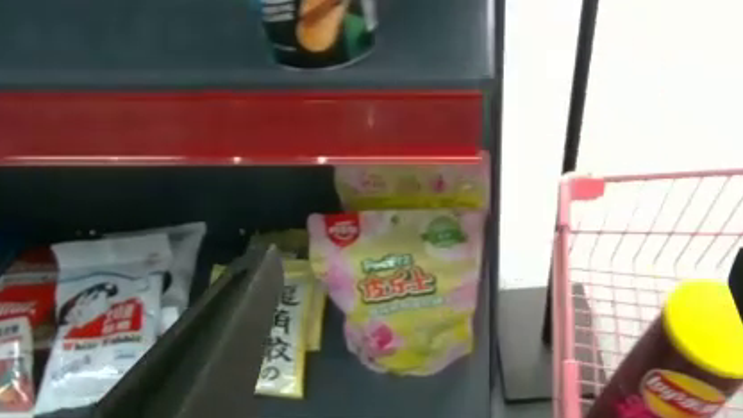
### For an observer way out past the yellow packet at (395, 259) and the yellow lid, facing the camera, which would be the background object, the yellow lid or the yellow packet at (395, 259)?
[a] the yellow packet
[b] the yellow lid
b

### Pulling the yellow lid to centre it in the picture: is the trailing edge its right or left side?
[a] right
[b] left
a

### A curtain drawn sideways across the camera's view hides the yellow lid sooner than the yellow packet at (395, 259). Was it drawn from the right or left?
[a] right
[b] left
a

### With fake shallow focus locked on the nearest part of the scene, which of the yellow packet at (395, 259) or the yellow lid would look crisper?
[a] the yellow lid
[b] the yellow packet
a

